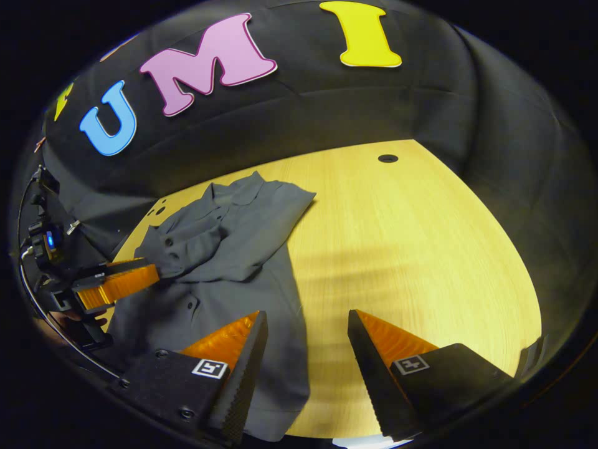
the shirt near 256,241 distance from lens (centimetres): 31
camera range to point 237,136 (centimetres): 53
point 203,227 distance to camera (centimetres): 32
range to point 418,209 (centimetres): 30
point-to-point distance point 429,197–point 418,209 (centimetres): 5
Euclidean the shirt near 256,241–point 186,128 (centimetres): 48
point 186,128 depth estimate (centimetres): 47
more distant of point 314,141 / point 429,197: point 314,141
